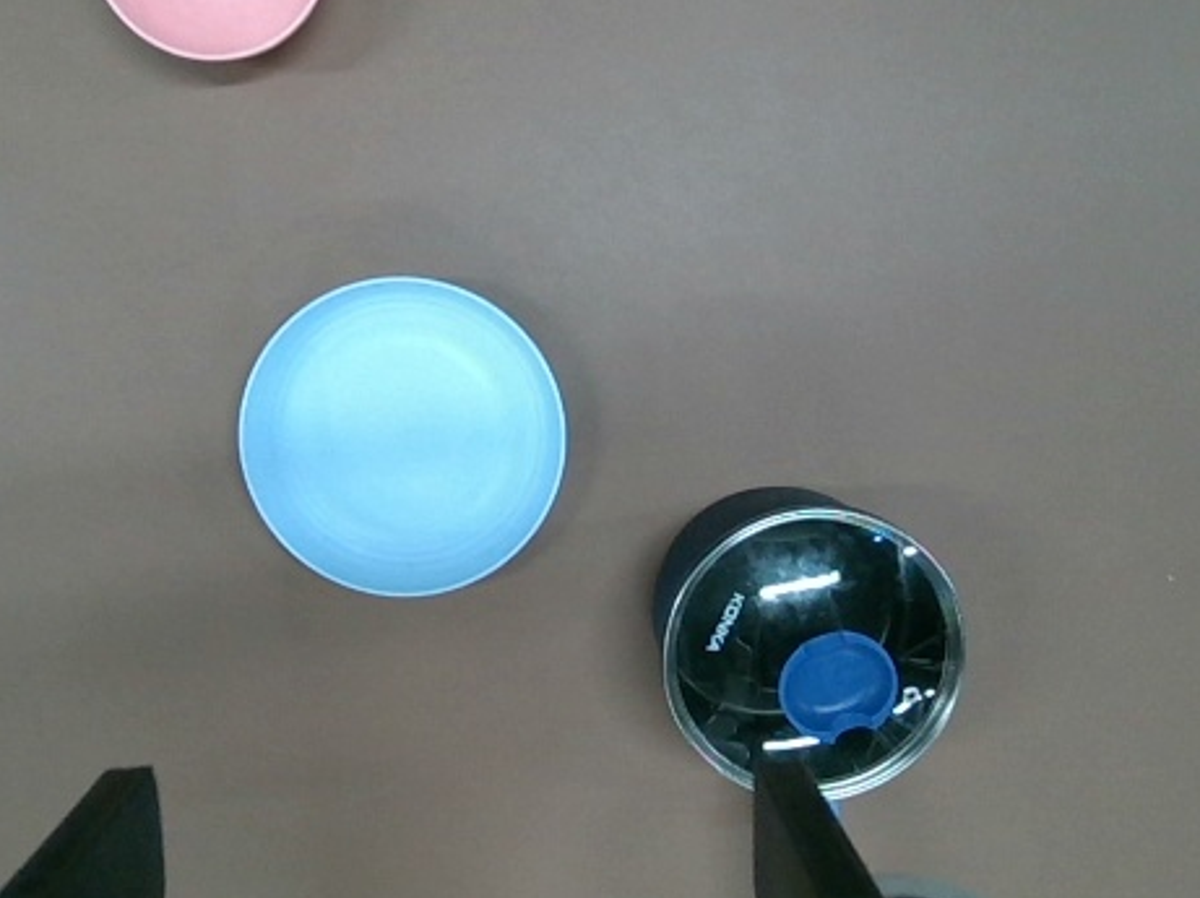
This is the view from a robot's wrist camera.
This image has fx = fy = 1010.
Prompt: Does the blue plate have a width larger than 140 mm? Answer yes or no.
Response: yes

Prompt: What distance separates the blue plate from the camera? Tell me briefly.
Response: 637 mm from the camera.

